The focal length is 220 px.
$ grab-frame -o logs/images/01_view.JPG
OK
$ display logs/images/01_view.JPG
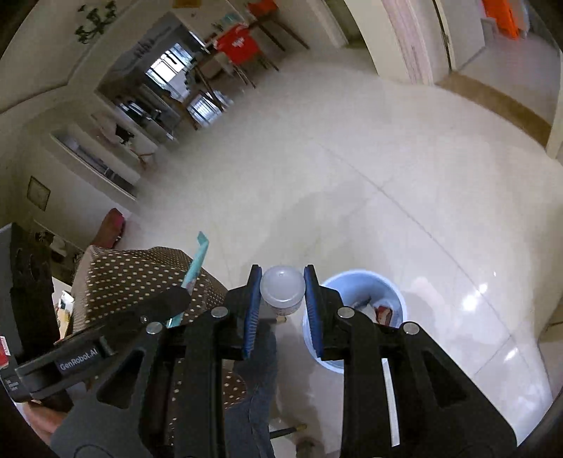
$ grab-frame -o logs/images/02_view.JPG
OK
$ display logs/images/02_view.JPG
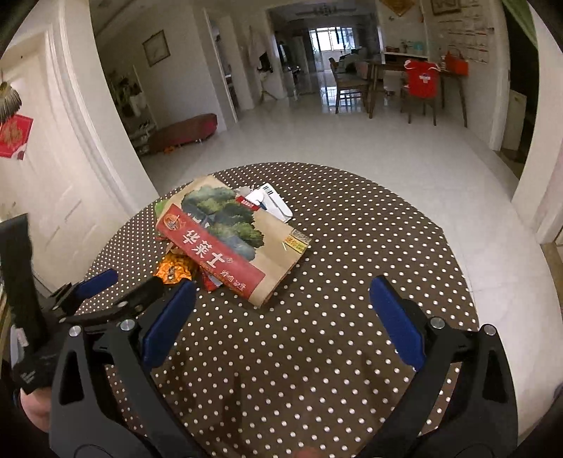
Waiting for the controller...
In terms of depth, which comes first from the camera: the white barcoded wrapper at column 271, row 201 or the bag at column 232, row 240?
the bag
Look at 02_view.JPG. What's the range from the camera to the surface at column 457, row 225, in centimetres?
105.7 cm
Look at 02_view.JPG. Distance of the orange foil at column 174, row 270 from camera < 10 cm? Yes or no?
no
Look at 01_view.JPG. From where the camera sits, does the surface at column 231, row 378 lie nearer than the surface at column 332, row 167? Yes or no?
yes
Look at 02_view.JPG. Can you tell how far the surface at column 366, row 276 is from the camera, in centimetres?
20.6 cm
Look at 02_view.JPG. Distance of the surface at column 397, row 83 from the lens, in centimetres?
311.4 cm
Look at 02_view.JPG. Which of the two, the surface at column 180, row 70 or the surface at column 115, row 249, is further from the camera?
the surface at column 180, row 70
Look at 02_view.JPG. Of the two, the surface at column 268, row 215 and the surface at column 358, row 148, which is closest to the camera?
the surface at column 268, row 215
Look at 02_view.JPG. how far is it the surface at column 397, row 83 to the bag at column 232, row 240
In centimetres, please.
449.1 cm
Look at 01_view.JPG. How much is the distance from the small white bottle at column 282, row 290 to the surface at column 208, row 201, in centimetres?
164.8 cm
